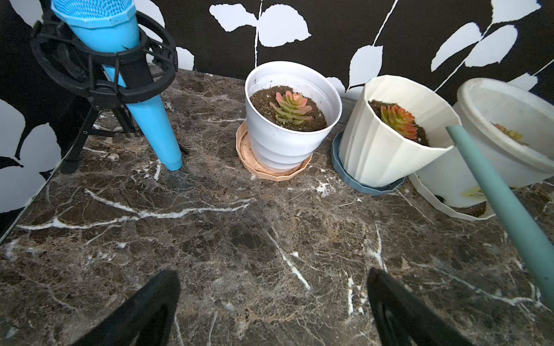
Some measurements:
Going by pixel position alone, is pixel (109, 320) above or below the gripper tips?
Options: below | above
below
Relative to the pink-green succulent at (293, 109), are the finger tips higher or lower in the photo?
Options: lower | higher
lower
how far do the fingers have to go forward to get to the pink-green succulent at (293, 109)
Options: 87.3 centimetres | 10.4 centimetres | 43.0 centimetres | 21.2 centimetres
21.2 centimetres
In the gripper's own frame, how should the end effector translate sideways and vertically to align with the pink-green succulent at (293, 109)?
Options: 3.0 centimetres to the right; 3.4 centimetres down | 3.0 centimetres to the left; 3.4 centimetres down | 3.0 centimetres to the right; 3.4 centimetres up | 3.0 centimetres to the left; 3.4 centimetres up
3.0 centimetres to the right; 3.4 centimetres up
